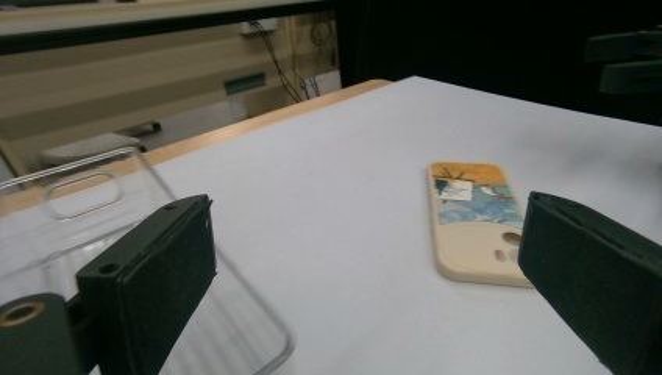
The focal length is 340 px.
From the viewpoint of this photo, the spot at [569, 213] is 0.08 m away.
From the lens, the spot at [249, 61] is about 1.57 m away.
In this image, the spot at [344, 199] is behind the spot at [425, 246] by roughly 0.06 m.
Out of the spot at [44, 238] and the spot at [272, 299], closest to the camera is the spot at [272, 299].
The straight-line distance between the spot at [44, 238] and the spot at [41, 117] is 1.16 m.
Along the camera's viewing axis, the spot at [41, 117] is 1.16 m out.
